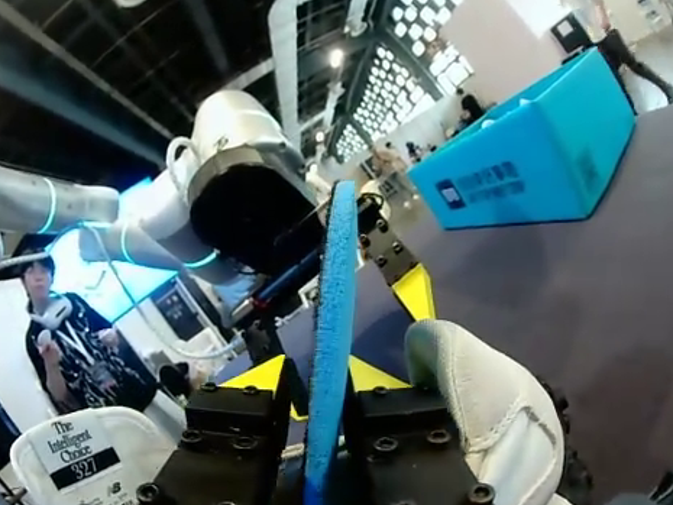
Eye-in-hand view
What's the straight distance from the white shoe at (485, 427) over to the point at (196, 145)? 354 millimetres
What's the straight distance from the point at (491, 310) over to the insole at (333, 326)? 250 millimetres
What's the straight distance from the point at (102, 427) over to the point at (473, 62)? 6723 millimetres
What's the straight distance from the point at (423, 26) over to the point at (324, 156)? 4377 millimetres
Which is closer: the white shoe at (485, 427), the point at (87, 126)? the white shoe at (485, 427)
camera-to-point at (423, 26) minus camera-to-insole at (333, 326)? 5149 millimetres
